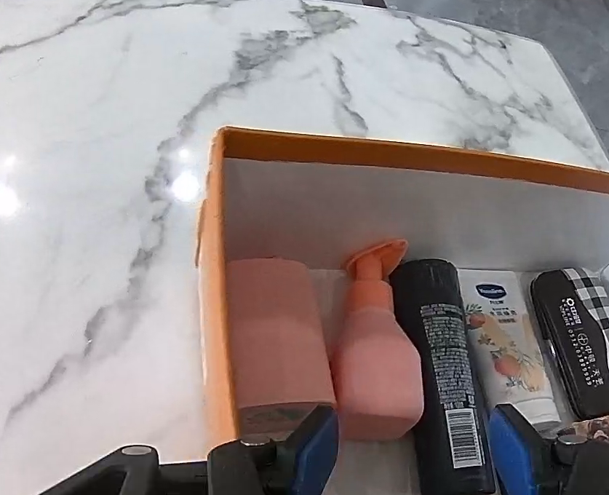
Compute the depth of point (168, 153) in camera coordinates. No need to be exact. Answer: 350 mm.
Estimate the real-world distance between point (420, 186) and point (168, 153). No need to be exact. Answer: 176 mm.
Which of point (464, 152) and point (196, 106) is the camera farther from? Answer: Point (196, 106).
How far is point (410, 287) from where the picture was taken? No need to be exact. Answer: 305 mm.
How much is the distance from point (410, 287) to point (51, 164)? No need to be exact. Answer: 241 mm.
